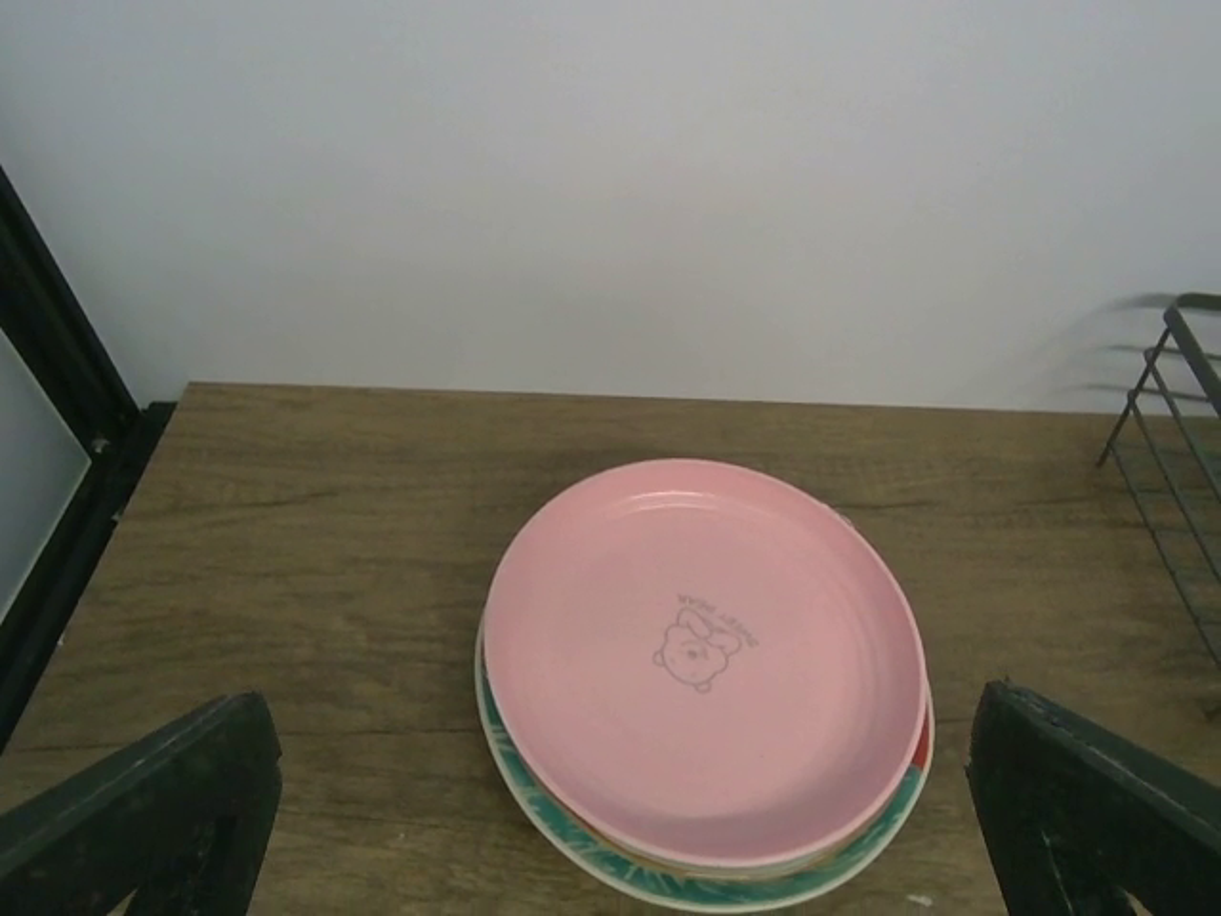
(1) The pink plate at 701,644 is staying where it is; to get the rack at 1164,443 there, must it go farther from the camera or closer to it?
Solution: closer
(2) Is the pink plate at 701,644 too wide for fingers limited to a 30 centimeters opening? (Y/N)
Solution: N.
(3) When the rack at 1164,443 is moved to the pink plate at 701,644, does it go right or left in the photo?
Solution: left
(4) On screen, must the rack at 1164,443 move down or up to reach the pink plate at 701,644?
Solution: down
